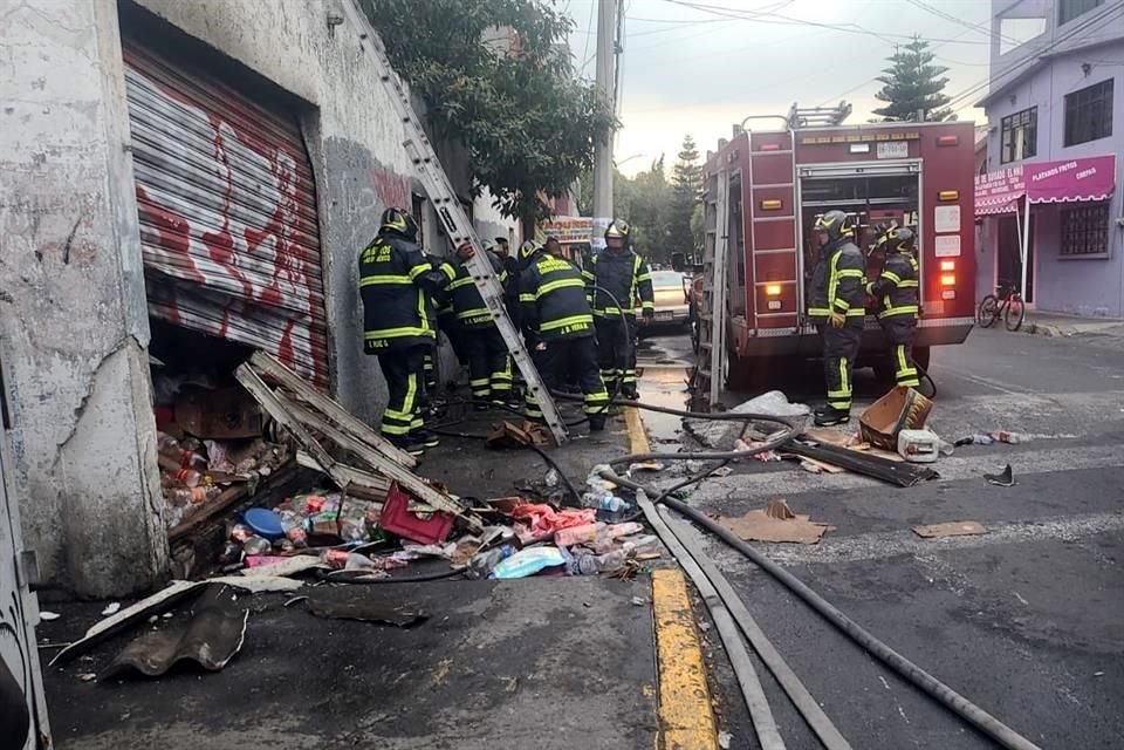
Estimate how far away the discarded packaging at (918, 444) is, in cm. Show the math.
Edges: (896, 446), (940, 446)
Real span ≈ 33.1 cm
Span in the image = 940 - 896 = 44 px
Focal length ≈ 880 px
Distance = focal length · real span / span in the image = 880 · 33.1 / 44 = 662.0 cm
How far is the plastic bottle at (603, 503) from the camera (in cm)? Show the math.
Edges: (582, 496), (630, 508)
Real span ≈ 31.6 cm
Span in the image = √((630 - 582)² + (508 - 496)²) = 49 px
Distance = focal length · real span / span in the image = 880 · 31.6 / 49 = 567.5 cm
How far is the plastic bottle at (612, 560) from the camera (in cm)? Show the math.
Edges: (598, 563), (626, 559)
Real span ≈ 15.2 cm
Span in the image = √((626 - 598)² + (563 - 559)²) = 28 px
Distance = focal length · real span / span in the image = 880 · 15.2 / 28 = 477.7 cm
